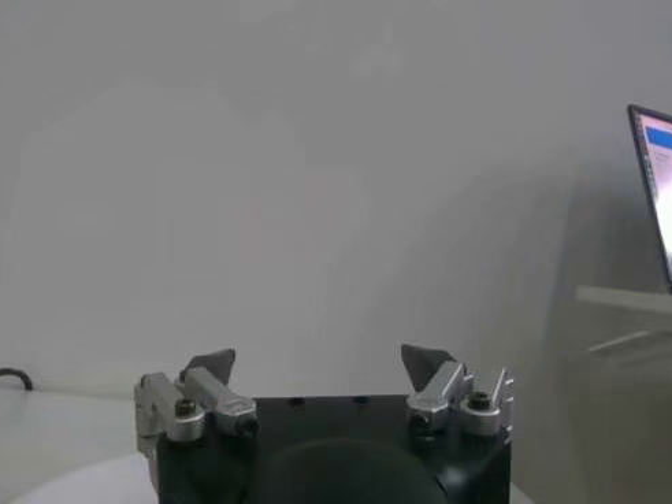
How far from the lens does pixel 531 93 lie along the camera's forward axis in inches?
24.76

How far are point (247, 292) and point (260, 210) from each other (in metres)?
0.099

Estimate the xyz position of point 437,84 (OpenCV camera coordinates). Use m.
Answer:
(0.128, -0.213, 0.585)

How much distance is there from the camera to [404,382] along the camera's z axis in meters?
0.598

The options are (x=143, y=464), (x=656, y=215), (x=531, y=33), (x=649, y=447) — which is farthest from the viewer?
(x=649, y=447)

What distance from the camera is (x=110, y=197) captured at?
48.2cm

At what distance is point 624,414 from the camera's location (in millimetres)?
699

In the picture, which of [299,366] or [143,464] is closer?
[143,464]

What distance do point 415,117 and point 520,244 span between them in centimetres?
23.0

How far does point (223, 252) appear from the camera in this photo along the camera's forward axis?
0.521 m

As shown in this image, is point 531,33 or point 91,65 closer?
point 91,65

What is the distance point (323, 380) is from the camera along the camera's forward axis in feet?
1.857

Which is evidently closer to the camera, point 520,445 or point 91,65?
point 91,65

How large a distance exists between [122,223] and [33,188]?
97 mm

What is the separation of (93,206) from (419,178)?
15.36 inches

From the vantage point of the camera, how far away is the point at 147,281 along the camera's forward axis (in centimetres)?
50.0

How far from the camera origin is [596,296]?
0.556m

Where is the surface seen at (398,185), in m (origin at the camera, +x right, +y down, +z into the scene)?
(0.078, -0.084, 0.580)

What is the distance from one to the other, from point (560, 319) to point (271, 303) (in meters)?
0.419

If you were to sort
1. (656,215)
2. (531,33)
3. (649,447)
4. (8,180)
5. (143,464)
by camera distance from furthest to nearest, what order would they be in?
(649,447) → (531,33) → (656,215) → (8,180) → (143,464)

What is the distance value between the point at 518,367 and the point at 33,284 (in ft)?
2.048

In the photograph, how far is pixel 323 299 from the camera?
0.560 m

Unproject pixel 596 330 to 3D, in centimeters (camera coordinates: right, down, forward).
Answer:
(37.8, 11.5, 67.6)
